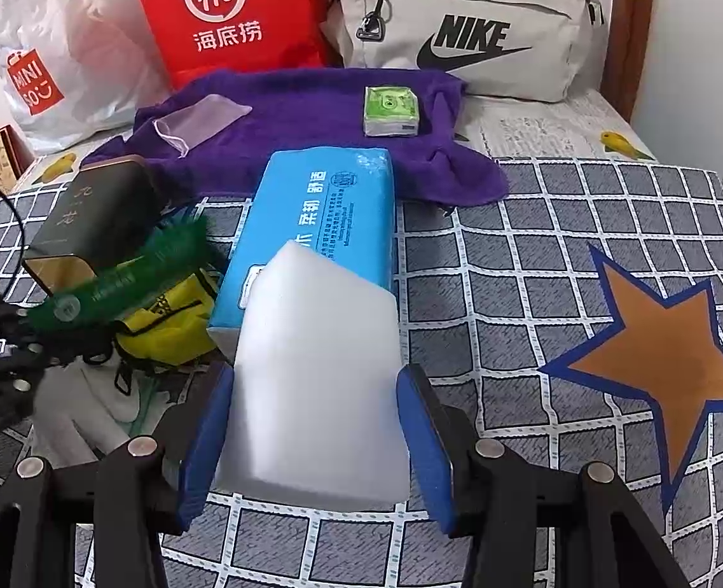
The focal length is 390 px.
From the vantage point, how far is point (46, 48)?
0.969 feet

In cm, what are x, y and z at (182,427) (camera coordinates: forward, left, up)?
(7.7, 3.9, -3.0)

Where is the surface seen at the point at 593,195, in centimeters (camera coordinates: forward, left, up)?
(29.3, -20.7, 8.2)

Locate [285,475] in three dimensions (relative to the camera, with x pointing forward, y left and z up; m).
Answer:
(0.089, 0.018, -0.045)

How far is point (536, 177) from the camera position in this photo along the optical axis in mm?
308

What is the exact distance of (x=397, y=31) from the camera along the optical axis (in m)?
0.380

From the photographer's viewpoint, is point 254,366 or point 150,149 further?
point 150,149

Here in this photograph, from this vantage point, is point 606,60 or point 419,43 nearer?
point 419,43

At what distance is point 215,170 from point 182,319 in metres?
0.162

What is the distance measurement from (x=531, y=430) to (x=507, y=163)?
23.2cm

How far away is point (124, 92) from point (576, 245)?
568mm

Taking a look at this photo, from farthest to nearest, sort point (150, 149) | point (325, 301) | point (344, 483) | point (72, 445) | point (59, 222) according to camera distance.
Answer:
point (150, 149) → point (59, 222) → point (72, 445) → point (325, 301) → point (344, 483)

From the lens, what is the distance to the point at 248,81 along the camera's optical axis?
0.429m

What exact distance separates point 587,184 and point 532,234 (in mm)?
91

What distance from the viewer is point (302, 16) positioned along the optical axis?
0.380 meters

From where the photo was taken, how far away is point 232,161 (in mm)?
302

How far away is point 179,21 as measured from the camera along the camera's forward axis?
37.6 centimetres

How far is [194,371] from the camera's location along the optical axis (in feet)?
0.725

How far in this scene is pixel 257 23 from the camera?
383 mm

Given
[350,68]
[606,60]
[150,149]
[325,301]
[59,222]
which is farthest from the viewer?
[606,60]

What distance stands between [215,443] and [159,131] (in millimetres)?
420

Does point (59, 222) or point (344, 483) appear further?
point (59, 222)

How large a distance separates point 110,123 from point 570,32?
2.092 feet
